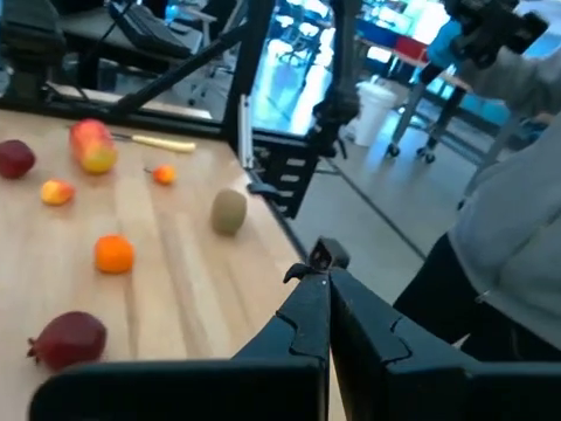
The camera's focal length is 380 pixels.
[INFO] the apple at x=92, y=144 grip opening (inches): 2.3
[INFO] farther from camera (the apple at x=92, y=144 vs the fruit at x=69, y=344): apple
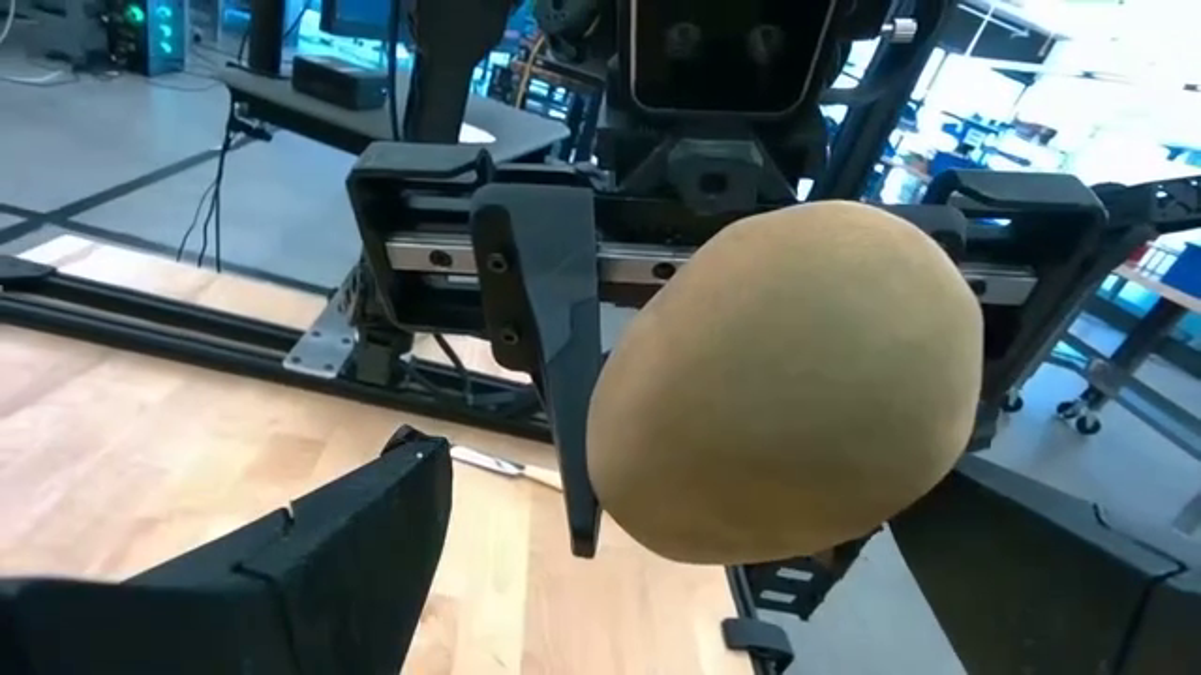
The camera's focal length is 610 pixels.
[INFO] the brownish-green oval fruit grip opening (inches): 2.2
